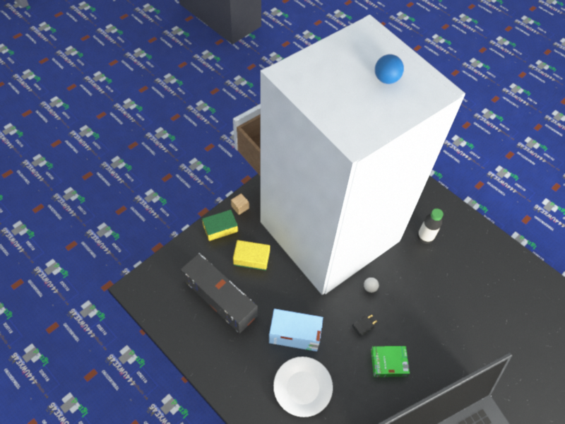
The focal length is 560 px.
[request] Can you tell how far the bottle seen at (430, 226) is from the camera? Use a full sentence.
[reply] Seen from the camera, the bottle seen at (430, 226) lies at a depth of 1.53 meters.
[request] Looking at this photo, is the spot at pixel (398, 275) or the spot at pixel (331, 135) farther from where the picture was taken? Use a full sentence.
[reply] Comparing the spot at pixel (398, 275) with the spot at pixel (331, 135), the object at greater depth is the spot at pixel (398, 275).
[request] In this image, which is closer: the spot at pixel (76, 166) or the ball seen at (389, 68)? Use a full sentence.
[reply] Looking at the spot at pixel (76, 166) and the ball seen at (389, 68), what sits nearer the lens is the ball seen at (389, 68).
[request] Given the spot at pixel (46, 238) and the box seen at (219, 292), return the one closer to the camera. Use a full sentence.
[reply] When the spot at pixel (46, 238) and the box seen at (219, 292) are compared by distance to the camera, the closer is the box seen at (219, 292).
[request] How far off is the spot at pixel (343, 246) from whoever took this picture? Use a full sentence.
[reply] The distance from the camera to the spot at pixel (343, 246) is 1.32 meters.
